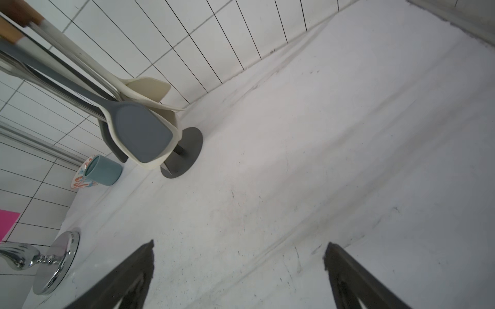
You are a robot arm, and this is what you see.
[request] What's the remaining forward stroke to the dark grey spatula?
A. 35.2in
B. 8.4in
C. 17.2in
[reply] B
[request] Check: the dark grey spatula lies to the left of the end effector?
A. No
B. Yes
[reply] B
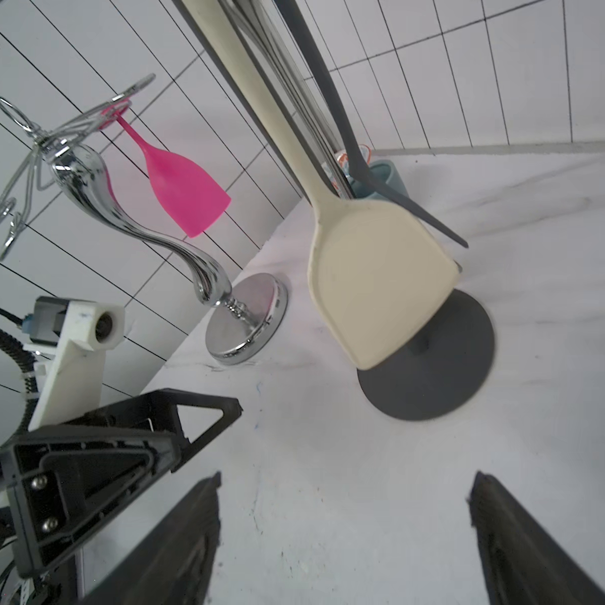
[request] What's the remaining forward stroke to the spatula located at [382, 276]?
A. 3.8in
B. 2.5in
C. 5.8in
[reply] C
[request] Check: the chrome stand located at [244, 322] lies to the left of the end effector?
A. Yes
B. No
[reply] A
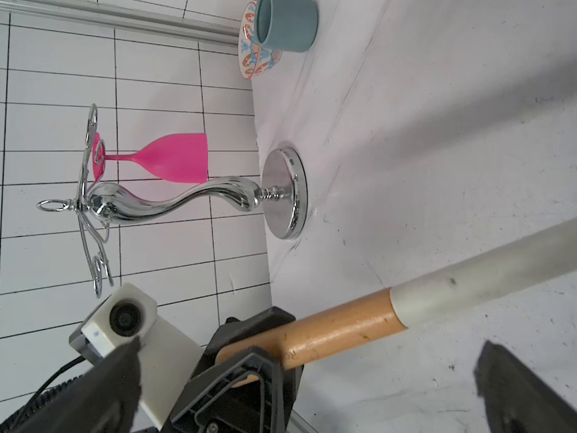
[request] What's the remaining forward stroke to the wooden handle located at [361, 321]?
A. 0.5in
B. 1.0in
C. 0.2in
D. 1.9in
[reply] D
[request] Check: the wooden handle located at [361, 321] lies to the left of the end effector?
A. No
B. Yes
[reply] A
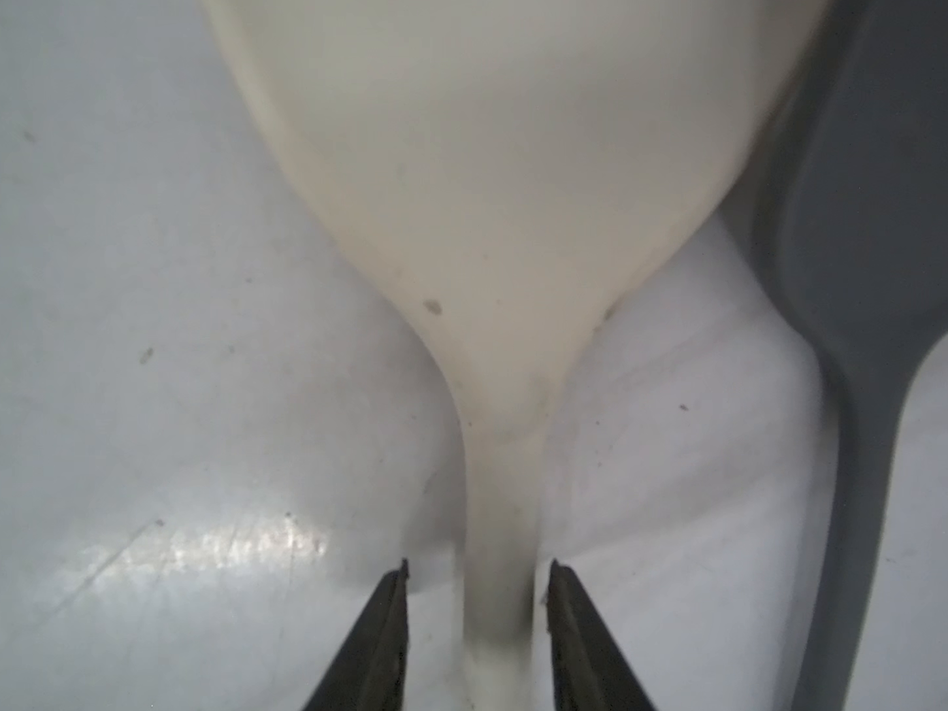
[request] What's the remaining forward stroke to the spatula located at [507, 112]?
[reply] 0.3in
